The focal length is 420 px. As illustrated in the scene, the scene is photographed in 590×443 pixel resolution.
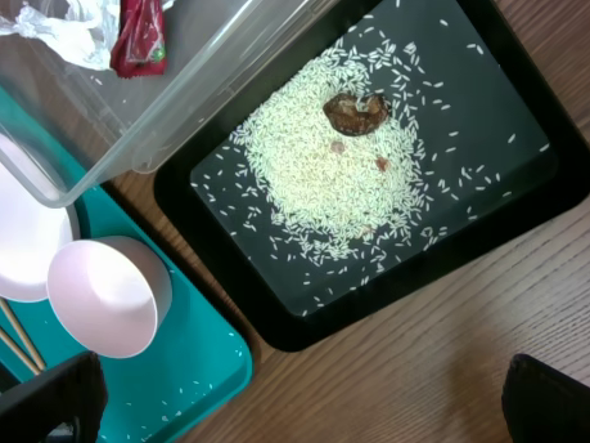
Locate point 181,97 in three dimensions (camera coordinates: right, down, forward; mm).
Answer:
(-70, -77, 260)

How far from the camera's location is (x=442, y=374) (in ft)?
1.176

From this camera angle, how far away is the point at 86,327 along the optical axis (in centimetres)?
41.3

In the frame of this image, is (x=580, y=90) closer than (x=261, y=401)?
Yes

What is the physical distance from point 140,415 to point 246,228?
0.287 meters

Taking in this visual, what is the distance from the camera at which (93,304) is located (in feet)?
1.383

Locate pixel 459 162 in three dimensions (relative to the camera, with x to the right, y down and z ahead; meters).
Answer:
(0.118, -0.042, 0.297)

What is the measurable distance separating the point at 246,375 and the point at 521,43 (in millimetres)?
356

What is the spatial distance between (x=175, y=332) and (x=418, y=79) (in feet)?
1.089

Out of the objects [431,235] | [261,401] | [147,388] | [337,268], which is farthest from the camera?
[147,388]

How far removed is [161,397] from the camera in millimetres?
469

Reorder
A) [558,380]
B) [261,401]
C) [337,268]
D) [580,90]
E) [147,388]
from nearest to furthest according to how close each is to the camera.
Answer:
[558,380], [580,90], [337,268], [261,401], [147,388]

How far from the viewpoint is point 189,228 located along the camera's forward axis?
0.364 m

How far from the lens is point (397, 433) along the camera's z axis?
15.50 inches

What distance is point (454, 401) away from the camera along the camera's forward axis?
0.364 metres

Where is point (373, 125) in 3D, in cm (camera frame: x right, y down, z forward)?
(5.7, -7.0, 30.2)

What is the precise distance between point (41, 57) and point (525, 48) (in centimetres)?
38.7

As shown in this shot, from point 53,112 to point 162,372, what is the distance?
11.22 inches

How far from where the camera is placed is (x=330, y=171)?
12.85 inches

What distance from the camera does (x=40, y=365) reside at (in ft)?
1.675

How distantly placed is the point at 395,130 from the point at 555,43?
0.111 meters

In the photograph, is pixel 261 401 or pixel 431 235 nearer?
pixel 431 235

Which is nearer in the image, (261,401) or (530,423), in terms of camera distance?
(530,423)
